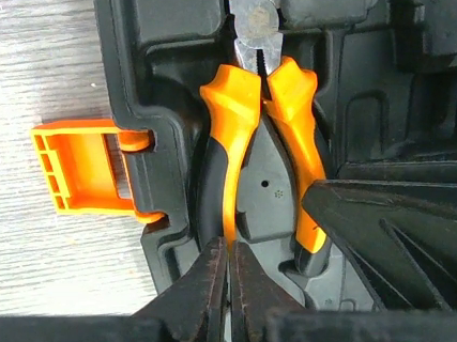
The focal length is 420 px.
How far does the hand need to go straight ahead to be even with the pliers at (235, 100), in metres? About 0.027 metres
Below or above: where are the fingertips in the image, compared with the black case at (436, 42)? Below
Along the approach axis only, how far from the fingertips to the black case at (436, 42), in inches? About 2.0 inches
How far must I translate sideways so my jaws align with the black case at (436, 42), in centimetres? Right 7.1 centimetres
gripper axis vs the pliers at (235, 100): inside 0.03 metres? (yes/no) No
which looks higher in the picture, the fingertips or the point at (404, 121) The point at (404, 121)
